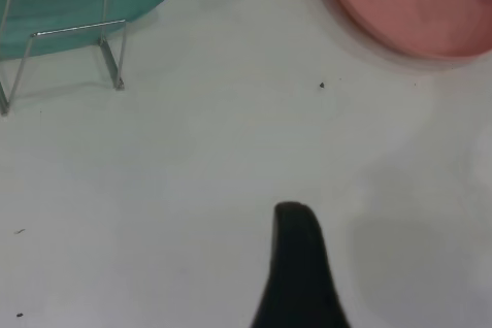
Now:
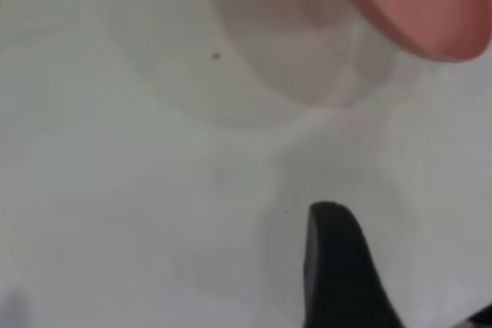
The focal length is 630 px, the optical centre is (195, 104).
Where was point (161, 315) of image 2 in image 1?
hidden
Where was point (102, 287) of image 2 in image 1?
[222, 297]
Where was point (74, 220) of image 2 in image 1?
[195, 235]
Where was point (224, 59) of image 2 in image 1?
[329, 88]
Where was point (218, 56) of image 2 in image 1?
[323, 85]
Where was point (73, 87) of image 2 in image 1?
[191, 116]
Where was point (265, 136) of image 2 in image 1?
[374, 160]
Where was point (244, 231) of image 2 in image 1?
[357, 250]
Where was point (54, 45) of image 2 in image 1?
[173, 81]
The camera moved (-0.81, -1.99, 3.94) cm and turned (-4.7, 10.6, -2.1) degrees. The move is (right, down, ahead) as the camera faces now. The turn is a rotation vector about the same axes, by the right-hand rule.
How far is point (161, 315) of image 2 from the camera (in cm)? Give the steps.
In image 1: hidden, so can't triangulate
Estimated depth ~ 41.3 cm
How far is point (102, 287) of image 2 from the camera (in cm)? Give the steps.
In image 1: (222, 297)
Lens distortion: small
Without the rotation = (222, 297) rotated by (4.7, -10.6, 2.1) degrees = (99, 242)
Parallax in y = 242 - 287 = -45 px
Pixels from centre = 242 - 104 = 138 px
Depth = (focal length * move down - pixels from centre * move ahead) / parallax = (630 * (-1.99) - 138 * 3.94) / (-45) = (-1253.7 - 543.72) / (-45) = -1797.42 / (-45) = 39.9 cm
